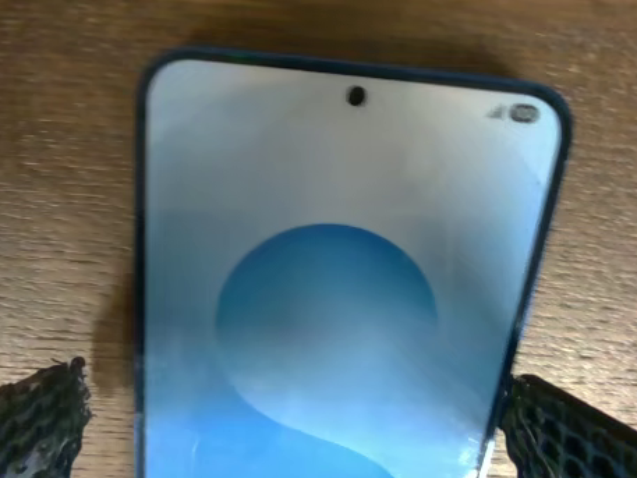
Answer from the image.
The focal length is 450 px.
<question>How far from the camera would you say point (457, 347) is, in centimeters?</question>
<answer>Somewhere near 9.2 cm.</answer>
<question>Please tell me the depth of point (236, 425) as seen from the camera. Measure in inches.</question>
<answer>I'd say 3.8 in.</answer>
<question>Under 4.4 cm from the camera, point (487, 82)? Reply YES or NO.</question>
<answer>NO.</answer>
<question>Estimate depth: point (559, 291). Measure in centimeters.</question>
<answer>9.9 cm.</answer>
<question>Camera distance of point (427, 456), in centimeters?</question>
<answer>9.9 cm from the camera.</answer>
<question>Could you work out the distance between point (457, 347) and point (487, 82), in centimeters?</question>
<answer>It comes to 5.1 cm.</answer>
